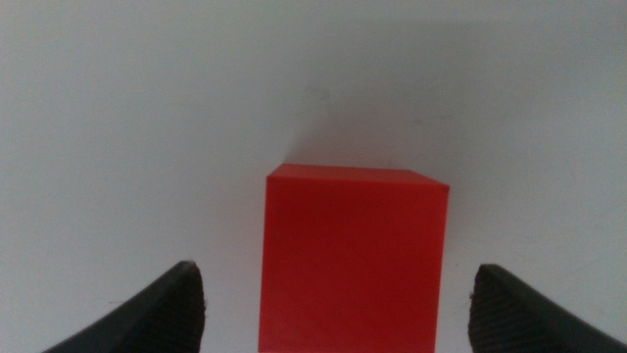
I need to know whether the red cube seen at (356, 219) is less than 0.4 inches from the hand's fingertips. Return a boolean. false
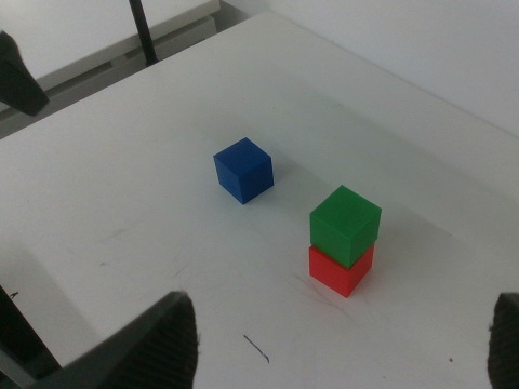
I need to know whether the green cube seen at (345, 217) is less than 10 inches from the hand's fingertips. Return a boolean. false
